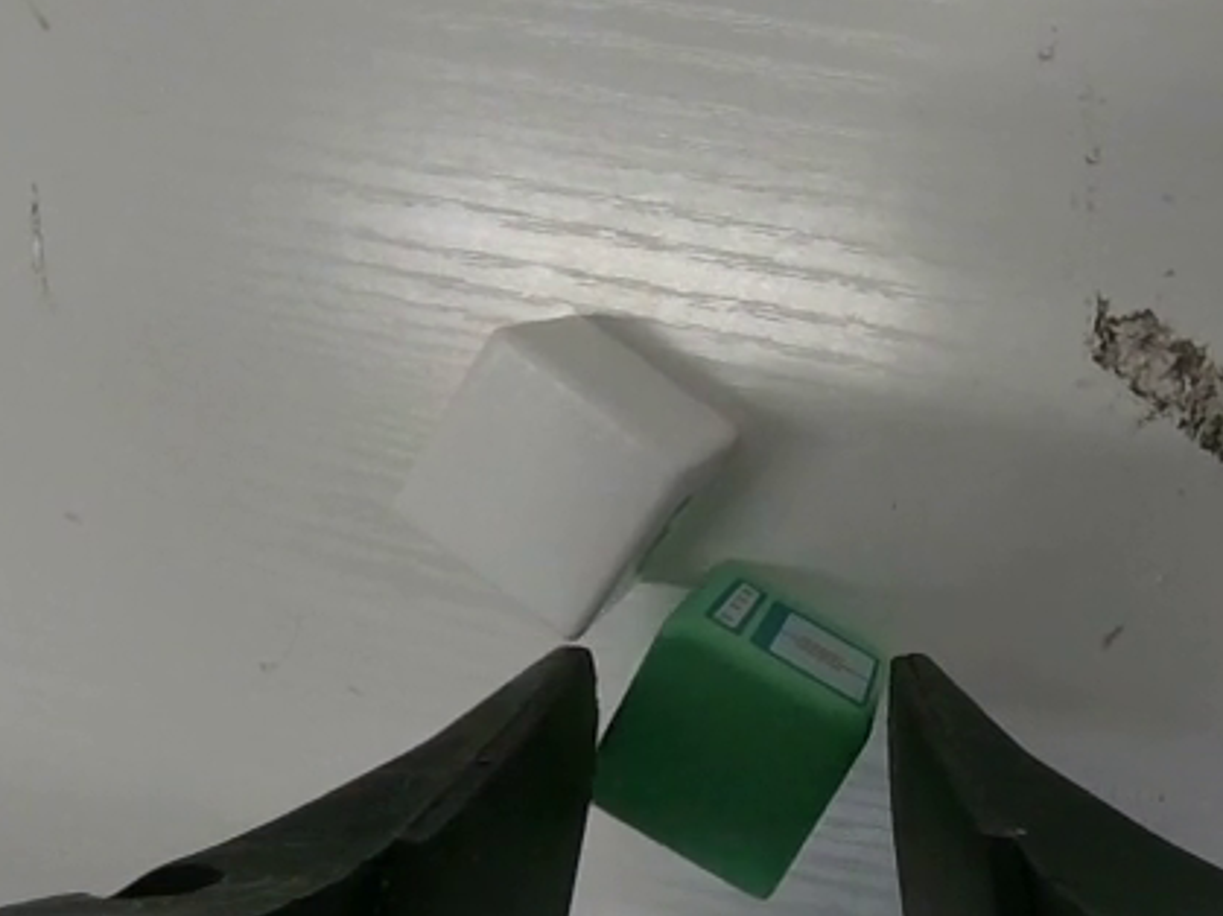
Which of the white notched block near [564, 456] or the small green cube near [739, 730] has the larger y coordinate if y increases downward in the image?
the small green cube
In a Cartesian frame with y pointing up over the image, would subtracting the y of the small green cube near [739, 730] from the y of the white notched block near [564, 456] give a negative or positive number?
positive
